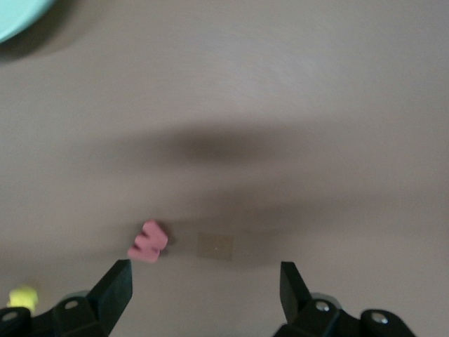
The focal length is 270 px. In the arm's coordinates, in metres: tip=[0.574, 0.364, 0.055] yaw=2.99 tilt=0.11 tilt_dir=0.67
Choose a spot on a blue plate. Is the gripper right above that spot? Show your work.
Blue plate: pixel (19, 14)
Where the gripper would land: (218, 227)
Error right in the picture ≈ -0.135 m
Error up in the picture ≈ 0.161 m
Picture right, in the arm's axes = (cos(yaw), sin(yaw)) = (cos(2.99), sin(2.99)) = (-0.989, 0.151)
Picture up, in the arm's axes = (-sin(yaw), cos(yaw)) = (-0.151, -0.989)
Move = error right * picture right + error up * picture up = -0.135 * (-0.989, 0.151) + 0.161 * (-0.151, -0.989) = (0.109, -0.180) m
Goal = tip + move = (0.574, 0.364) + (0.109, -0.180) = (0.683, 0.184) m
Distance to move = sqrt(0.109^2 + (-0.180)^2) = 0.210 m
Lined up (within 0.02 m)? 0.210 >= 0.02, so no
